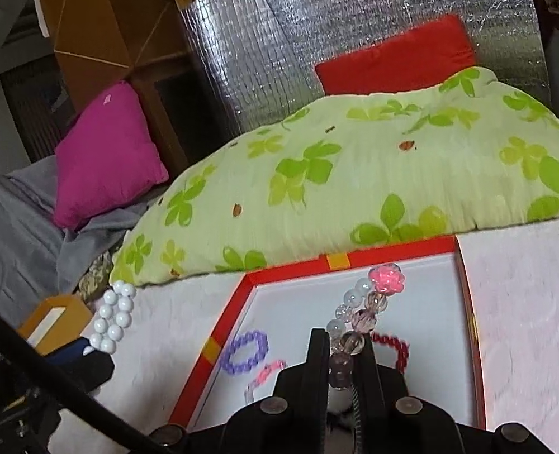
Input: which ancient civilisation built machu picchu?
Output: the inca
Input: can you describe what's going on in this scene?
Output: a gripper is reaching over a shallow tray on a pale surface, with beaded loops in and around it. behind it there's patterned fabric and some cushions against a shiny surface.
Input: In this picture, how far from the camera is the surface at x=127, y=440 in centimetres? A rough figure will do. Format: JSON
Output: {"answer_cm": 5}
Input: farther from camera: the surface at x=442, y=267 or the pink flower bead at x=385, y=277? Format: JSON
Output: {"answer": "surface at x=442, y=267"}
Input: How far is the surface at x=325, y=162 from me, looking through this camera in centimetres? A rough figure will do. Format: JSON
Output: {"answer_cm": 47}
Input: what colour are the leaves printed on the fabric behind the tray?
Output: the printed leaves are green.
Input: Estimate how far from the lens the surface at x=161, y=333 is. (in centimetres) A rough figure will do. Format: JSON
Output: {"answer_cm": 47}
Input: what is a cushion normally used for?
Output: sitting or leaning on comfortably
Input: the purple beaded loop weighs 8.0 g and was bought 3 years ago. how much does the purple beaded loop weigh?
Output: 8.0 g
